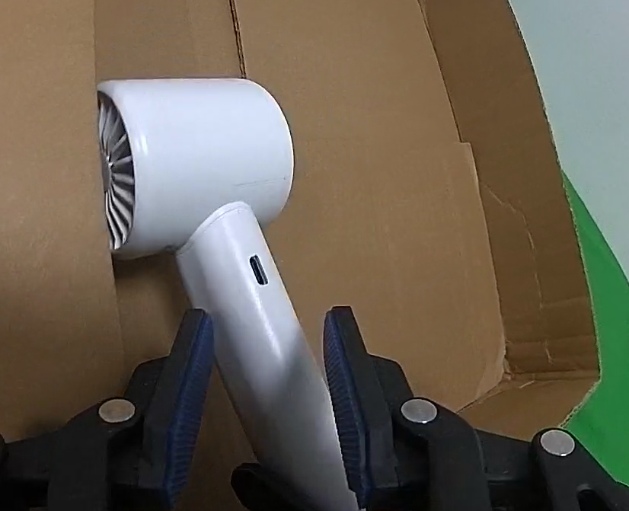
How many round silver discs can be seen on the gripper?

Three silver discs.

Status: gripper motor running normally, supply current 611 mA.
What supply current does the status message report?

The status message reports a supply current of 611 mA.

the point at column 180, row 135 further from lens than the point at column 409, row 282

no

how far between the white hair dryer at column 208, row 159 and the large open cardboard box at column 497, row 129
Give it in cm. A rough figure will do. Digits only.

23

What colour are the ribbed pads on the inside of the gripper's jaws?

The ribbed pads are dark blue.

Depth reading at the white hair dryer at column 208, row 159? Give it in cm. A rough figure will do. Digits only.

13

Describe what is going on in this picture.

A black gripper reaches into an open cardboard box, with its two jaws on either side of the handle of a white handheld device that looks like a small fan or hair dryer. Beyond the box, a bright green surface and a pale area are visible on the right.

